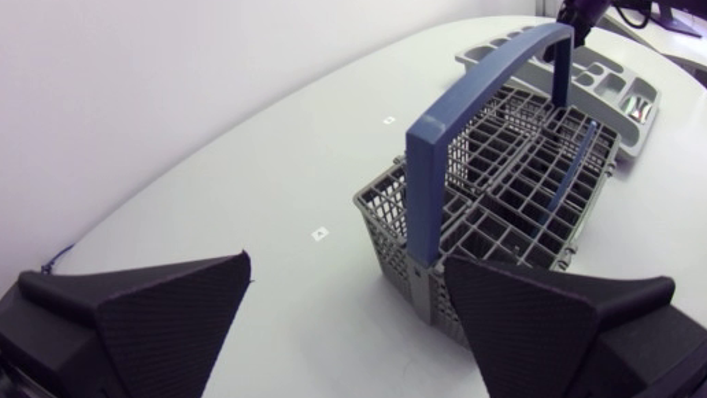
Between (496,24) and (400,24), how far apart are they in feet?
0.94

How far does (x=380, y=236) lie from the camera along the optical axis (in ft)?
0.76

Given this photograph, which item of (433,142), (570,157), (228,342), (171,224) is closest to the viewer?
(433,142)

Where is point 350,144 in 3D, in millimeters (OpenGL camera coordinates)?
(-5, 84, -477)

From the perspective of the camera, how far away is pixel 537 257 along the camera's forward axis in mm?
167

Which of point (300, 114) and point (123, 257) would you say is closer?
point (123, 257)

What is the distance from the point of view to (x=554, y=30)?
162mm

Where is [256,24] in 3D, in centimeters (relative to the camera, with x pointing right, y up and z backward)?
(-19.4, 34.9, -53.2)

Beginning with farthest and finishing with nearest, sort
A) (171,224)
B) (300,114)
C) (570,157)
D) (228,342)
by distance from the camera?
(300,114) → (171,224) → (228,342) → (570,157)

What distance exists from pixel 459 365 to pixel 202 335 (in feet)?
0.79

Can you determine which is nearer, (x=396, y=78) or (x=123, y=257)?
(x=123, y=257)

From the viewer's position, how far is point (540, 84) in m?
0.45

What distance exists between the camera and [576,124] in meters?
0.23

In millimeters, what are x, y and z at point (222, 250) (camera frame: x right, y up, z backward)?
(-174, -70, -386)

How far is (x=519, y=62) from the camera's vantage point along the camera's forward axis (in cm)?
14.1

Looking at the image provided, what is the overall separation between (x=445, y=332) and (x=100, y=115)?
0.64m

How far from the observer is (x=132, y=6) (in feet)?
1.18

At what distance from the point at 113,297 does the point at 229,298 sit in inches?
1.82

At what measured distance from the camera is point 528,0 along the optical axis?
3.326 feet

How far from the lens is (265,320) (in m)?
0.31

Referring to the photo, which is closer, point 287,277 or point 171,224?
point 287,277

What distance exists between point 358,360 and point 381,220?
0.469 ft

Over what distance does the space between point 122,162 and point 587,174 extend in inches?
28.39
